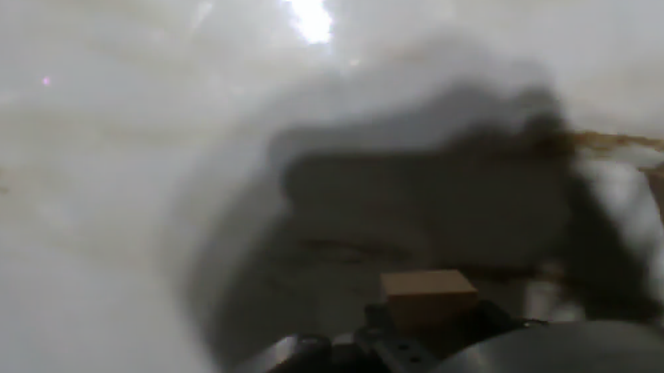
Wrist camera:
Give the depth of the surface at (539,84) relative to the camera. 292 mm
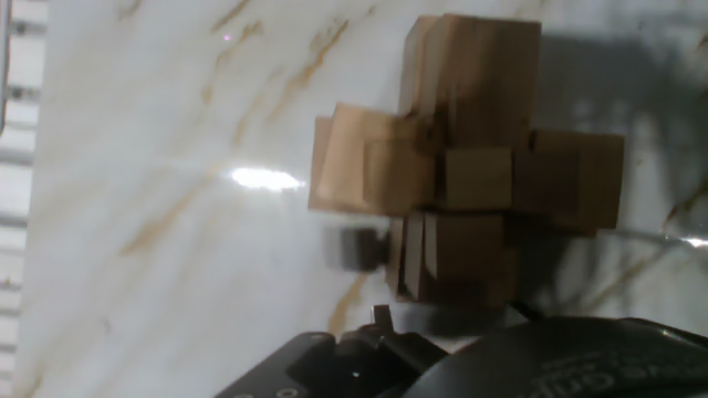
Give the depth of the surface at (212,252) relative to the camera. 352 mm
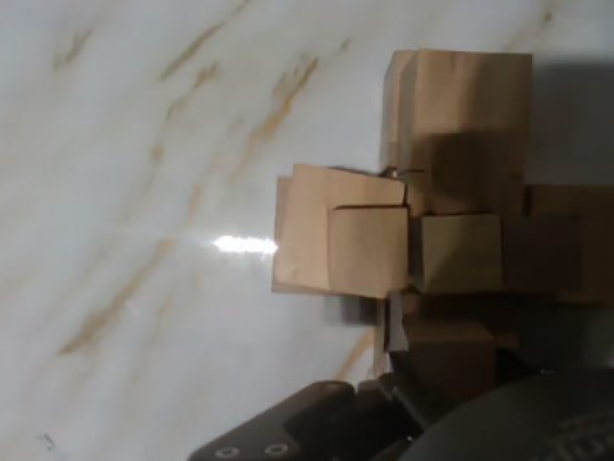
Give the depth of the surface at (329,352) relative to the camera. 347 mm
